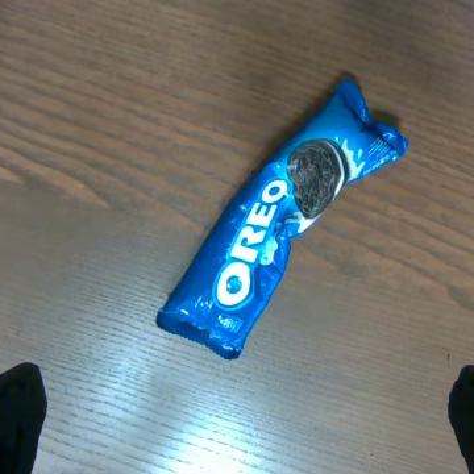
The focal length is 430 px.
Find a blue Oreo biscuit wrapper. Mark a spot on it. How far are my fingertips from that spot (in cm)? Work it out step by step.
Where the fingertips would meet: at (241, 389), depth: about 9.5 cm
Blue Oreo biscuit wrapper: at (342, 145), depth: about 26.1 cm
Ahead = object depth - fingertip depth = 26.1 - 9.5 = 16.6 cm
Right of the fingertips: about 6.0 cm
Down from the fingertips: about -9.0 cm
Straight-line distance = sqrt(ahead^2 + right^2 + down^2) = sqrt(16.6^2 + 6.0^2 + (-9.0)^2) = 19.8 cm
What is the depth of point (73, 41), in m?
0.28
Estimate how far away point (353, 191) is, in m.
0.29
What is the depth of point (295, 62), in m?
0.29
